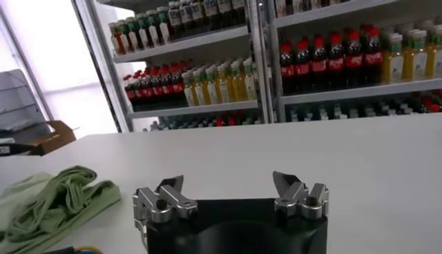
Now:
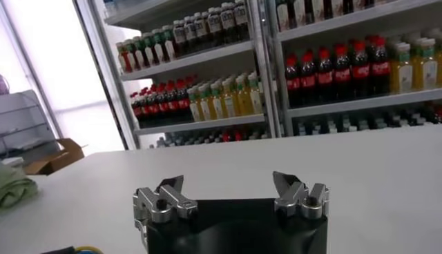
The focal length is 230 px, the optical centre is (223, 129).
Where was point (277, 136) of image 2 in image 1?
[270, 122]
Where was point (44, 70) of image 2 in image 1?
[32, 49]
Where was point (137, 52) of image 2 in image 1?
[131, 33]
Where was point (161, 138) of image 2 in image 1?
[154, 122]
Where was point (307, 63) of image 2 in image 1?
[302, 50]
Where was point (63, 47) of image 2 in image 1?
[52, 25]
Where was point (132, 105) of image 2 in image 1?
[126, 88]
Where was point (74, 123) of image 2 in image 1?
[65, 105]
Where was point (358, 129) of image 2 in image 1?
[348, 117]
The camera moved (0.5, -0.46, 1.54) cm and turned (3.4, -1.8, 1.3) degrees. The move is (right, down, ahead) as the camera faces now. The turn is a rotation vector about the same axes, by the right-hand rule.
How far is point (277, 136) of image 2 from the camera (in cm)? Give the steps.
In image 1: (270, 122)
Lens distortion: small
With the camera's turn undone = (270, 122) rotated by (-3.4, 1.8, -1.3) degrees = (278, 134)
Parallax in y = 134 − 136 = -2 px, too small to triangulate
Depth by eye ≈ 105.8 cm
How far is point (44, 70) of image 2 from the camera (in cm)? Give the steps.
In image 1: (32, 49)
Lens distortion: small
With the camera's turn undone = (32, 49) rotated by (-3.4, 1.8, -1.3) degrees = (46, 70)
Parallax in x = 46 − 44 = 2 px, too small to triangulate
Depth by eye ≈ 258.9 cm
